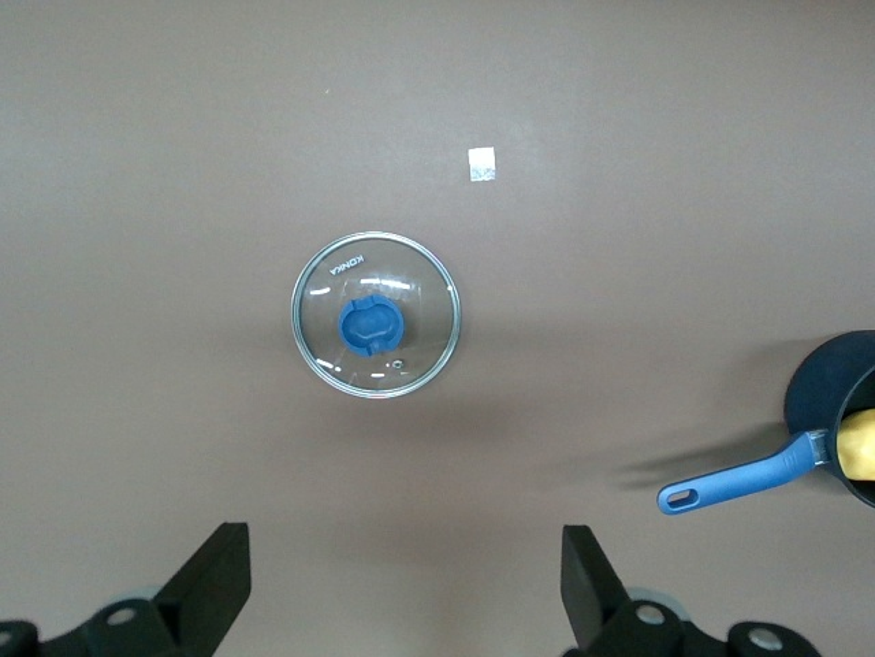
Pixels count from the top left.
Can I get the width of the blue knob? In mm, please. It measures about 61 mm.
distance camera the blue knob
In mm, please. About 493 mm.
